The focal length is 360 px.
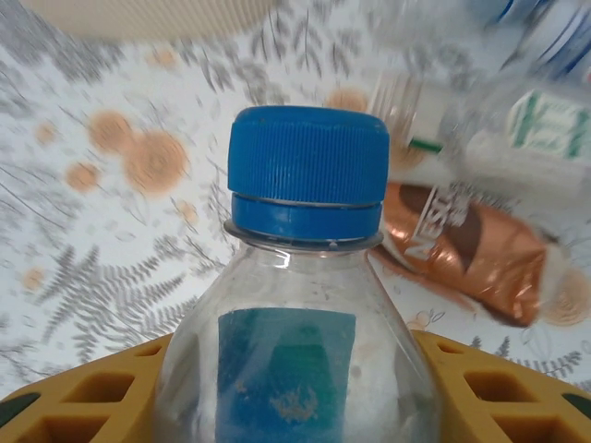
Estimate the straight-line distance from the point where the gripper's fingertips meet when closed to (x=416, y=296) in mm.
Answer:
170

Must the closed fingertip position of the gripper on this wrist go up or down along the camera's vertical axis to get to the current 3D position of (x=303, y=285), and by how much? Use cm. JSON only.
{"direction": "up", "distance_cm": 2.2}

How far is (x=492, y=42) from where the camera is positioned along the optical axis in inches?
9.95

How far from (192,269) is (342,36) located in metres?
0.197

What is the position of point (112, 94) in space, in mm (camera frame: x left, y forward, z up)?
(136, 267, 93)

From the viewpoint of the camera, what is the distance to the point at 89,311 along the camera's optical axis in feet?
0.838

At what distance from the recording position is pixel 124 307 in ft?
0.833

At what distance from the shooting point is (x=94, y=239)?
0.259 meters

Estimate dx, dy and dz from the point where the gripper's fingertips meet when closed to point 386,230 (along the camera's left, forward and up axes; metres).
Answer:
(-0.049, 0.108, 0.029)

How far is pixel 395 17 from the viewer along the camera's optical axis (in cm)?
25.7

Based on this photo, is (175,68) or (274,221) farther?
(175,68)

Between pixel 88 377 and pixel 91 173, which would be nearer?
pixel 88 377

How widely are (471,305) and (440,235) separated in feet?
0.259

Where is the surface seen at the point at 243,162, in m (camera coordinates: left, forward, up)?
(0.010, 0.070, 0.011)

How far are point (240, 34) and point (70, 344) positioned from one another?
0.830ft

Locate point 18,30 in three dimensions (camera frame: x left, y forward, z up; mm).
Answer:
(212, 276, 145)

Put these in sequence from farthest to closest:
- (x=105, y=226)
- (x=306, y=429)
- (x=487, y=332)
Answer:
(x=105, y=226), (x=487, y=332), (x=306, y=429)

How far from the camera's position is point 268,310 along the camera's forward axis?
0.225ft

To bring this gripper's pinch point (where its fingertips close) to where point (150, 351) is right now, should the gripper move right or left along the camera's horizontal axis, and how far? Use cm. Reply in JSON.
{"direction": "left", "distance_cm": 3.3}

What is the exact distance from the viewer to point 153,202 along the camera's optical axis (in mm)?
259

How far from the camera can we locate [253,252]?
3.03 inches

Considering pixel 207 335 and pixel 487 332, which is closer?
pixel 207 335

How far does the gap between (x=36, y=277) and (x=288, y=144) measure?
0.274m

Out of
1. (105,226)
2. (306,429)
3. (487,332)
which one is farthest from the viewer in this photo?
(105,226)

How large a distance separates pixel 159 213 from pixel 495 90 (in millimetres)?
227

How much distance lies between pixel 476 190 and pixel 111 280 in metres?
0.261

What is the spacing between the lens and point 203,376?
0.066m
